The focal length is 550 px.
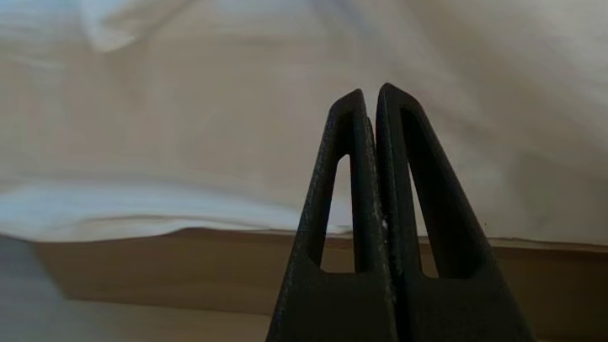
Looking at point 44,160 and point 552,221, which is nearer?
point 552,221

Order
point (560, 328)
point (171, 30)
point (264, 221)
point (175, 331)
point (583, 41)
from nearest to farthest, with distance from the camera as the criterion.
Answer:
1. point (583, 41)
2. point (171, 30)
3. point (264, 221)
4. point (560, 328)
5. point (175, 331)

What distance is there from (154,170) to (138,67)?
0.404 ft

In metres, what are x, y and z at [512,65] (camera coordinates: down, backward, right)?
(-0.069, -0.345, 0.136)

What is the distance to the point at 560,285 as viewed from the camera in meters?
0.64

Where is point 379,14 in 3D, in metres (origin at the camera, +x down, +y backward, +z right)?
(-0.113, -0.384, 0.055)

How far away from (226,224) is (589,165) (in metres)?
0.35

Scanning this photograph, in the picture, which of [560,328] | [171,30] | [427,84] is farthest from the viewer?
[560,328]

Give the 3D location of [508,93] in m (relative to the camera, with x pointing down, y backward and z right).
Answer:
(-0.056, -0.381, 0.147)

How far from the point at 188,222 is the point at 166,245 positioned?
164 millimetres

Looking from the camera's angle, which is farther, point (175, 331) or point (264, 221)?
point (175, 331)

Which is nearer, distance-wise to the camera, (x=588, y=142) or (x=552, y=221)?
(x=588, y=142)

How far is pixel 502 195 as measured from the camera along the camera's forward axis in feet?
1.57

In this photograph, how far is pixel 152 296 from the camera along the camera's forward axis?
0.86 m

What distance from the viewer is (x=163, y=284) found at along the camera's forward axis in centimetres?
82.0

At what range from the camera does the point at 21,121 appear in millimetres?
573

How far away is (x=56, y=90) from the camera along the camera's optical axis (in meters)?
0.54

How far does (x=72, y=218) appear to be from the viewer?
60.7 centimetres

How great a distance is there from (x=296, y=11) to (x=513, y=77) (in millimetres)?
183

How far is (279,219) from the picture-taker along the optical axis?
566mm

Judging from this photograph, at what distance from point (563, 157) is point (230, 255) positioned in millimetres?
438

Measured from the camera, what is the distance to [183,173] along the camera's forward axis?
573 mm

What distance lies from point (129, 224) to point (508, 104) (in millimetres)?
406
